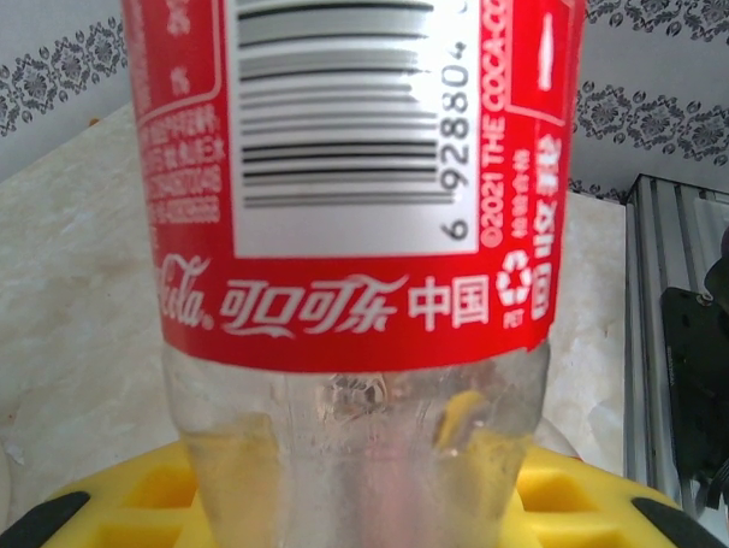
estimated 3D distance, pixel [682, 390] to the cola bottle at [351, 161]: 451 mm
pixel [100, 343] vs the cola bottle at [351, 161] nearer: the cola bottle at [351, 161]
range to pixel [682, 390]: 396 mm
estimated 3D distance, pixel [100, 343] to pixel [254, 354]: 416 mm
closer to viewer pixel [124, 104] vs pixel [608, 325]: pixel [608, 325]
viewer distance to pixel [587, 205]: 579 mm
distance pixel [587, 205] to pixel [124, 104]: 677 mm
